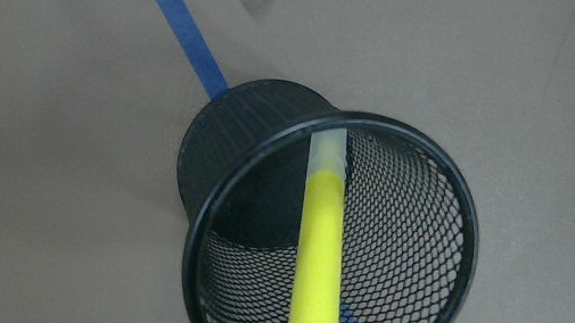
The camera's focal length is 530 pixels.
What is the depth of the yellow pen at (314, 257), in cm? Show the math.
Real size ≈ 1.4 cm
Edge pixels: (297, 257), (341, 258)
Size in the image = √((341 - 297)² + (258 - 257)²) = 44 px
Distance from the camera = focal length × real size / size in the image = 530 × 1.4 / 44 = 16.9 cm
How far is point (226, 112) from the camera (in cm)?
21.0
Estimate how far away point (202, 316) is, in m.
0.149
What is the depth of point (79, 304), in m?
0.237
